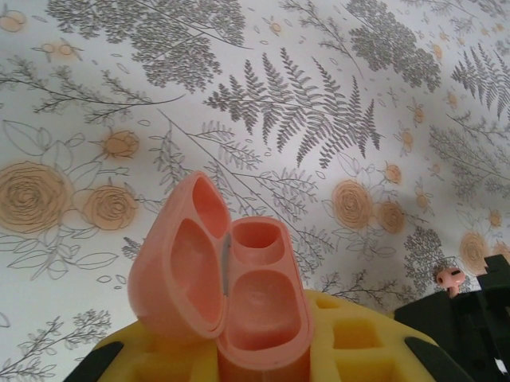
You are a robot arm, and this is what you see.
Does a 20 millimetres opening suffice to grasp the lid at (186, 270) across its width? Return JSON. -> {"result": false}
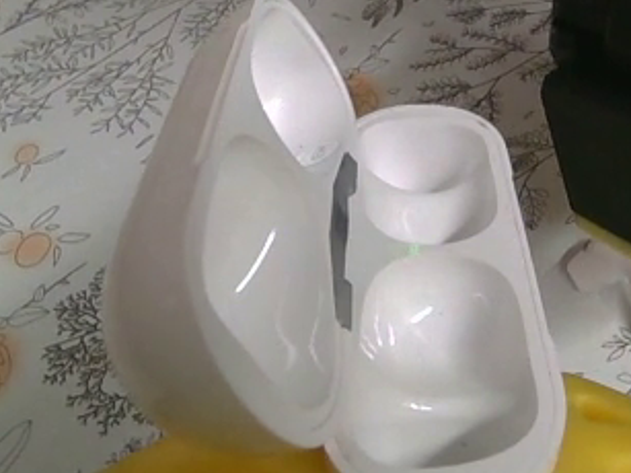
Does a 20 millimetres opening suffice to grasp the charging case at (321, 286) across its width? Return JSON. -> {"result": false}
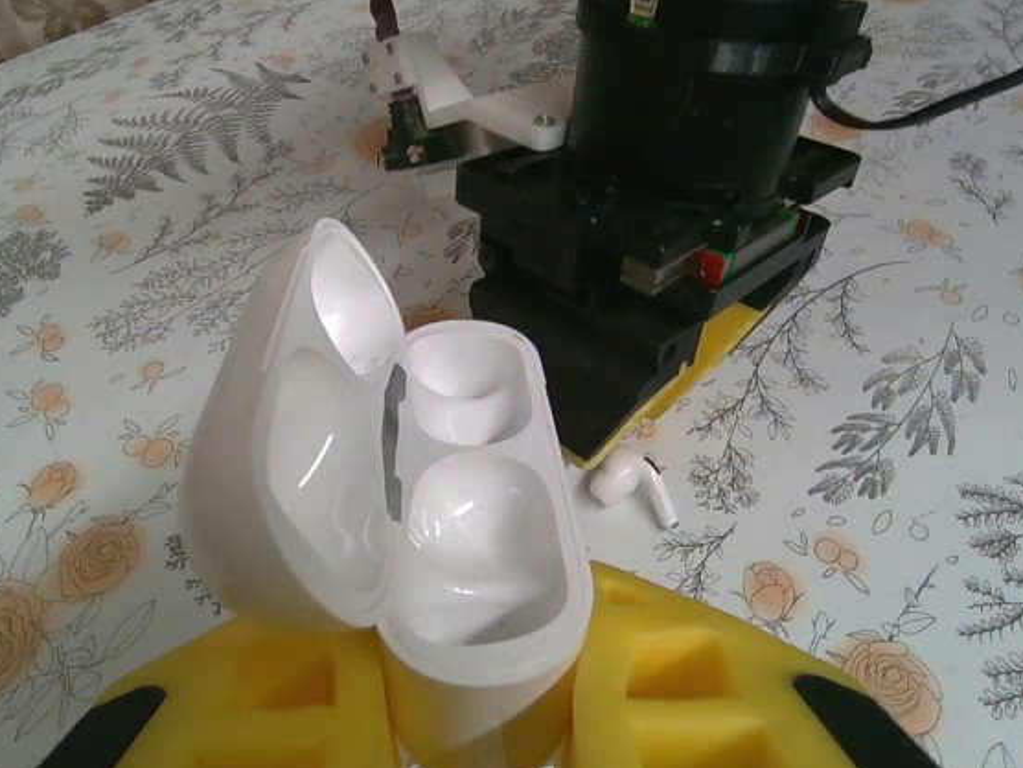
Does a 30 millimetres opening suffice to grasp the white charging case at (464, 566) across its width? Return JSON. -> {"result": false}
